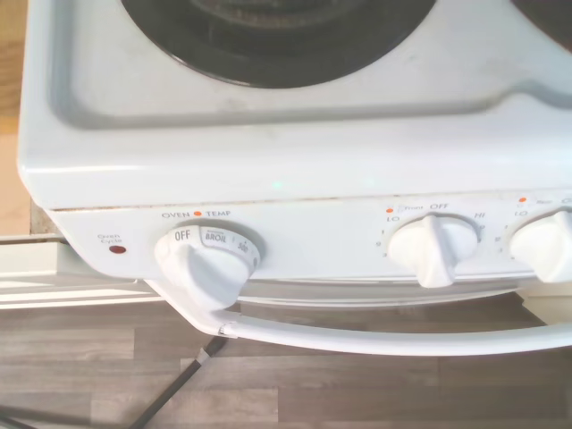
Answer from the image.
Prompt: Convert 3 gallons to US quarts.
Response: 12 quarts

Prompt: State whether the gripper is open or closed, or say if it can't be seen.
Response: No gripper is visible in the photo, so its state can't be told.

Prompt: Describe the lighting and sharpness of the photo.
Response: Bright, washed out and slightly blurry.

Prompt: Camera-to-burner knob near 433,248 range? Roughly is fine.
Response: 286 mm.

Prompt: Depth estimate for the surface at 3,256, please. Roughly is fine.
Response: 350 mm from the camera.

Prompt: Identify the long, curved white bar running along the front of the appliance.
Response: It is the oven door handle.

Prompt: Does the oven knob near 206,259 lie beyond 470 mm of the camera? Return a boolean.
Response: False

